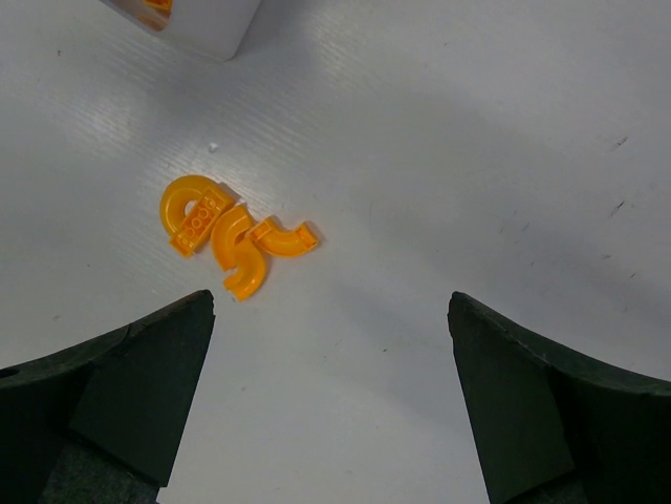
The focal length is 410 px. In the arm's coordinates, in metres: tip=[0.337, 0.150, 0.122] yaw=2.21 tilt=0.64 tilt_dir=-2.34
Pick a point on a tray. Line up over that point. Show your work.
Tray: pixel (194, 26)
Spot straight below the gripper: (358, 237)
Offset right in the picture: about -0.065 m
Offset up in the picture: about 0.104 m
Picture right, in the arm's axes = (cos(yaw), sin(yaw)) = (cos(2.21), sin(2.21)) = (-0.597, 0.803)
Picture up, in the arm's axes = (-sin(yaw), cos(yaw)) = (-0.803, -0.597)
Move = offset right * picture right + offset up * picture up = -0.065 * (-0.597, 0.803) + 0.104 * (-0.803, -0.597) = (-0.045, -0.114) m
Target = tip + move = (0.337, 0.150) + (-0.045, -0.114) = (0.292, 0.036) m
Distance to move = sqrt((-0.045)^2 + (-0.114)^2) = 0.123 m
Already lined up (within 0.02 m)? 0.123 >= 0.02, so no
